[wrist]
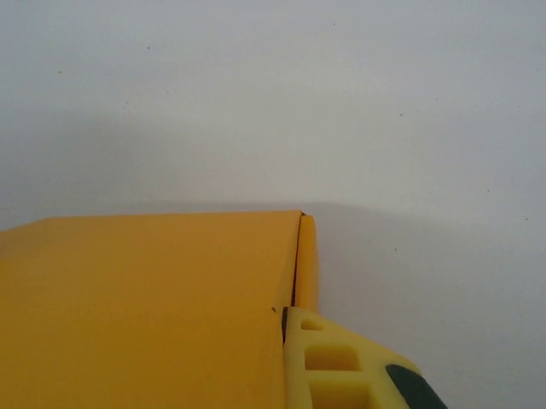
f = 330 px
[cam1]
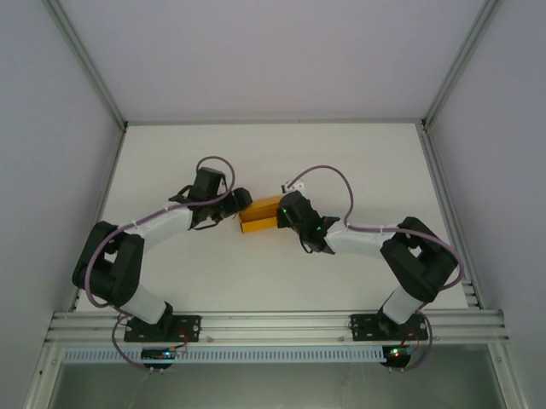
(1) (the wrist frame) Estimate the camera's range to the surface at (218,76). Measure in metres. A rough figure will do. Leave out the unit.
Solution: 0.27
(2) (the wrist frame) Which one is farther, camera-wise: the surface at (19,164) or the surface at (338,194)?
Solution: surface at (19,164)
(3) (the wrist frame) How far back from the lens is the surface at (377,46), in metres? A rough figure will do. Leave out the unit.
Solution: 0.26
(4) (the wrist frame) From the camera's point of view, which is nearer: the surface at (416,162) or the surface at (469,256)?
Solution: surface at (469,256)
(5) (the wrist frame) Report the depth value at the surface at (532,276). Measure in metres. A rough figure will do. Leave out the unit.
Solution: 0.16
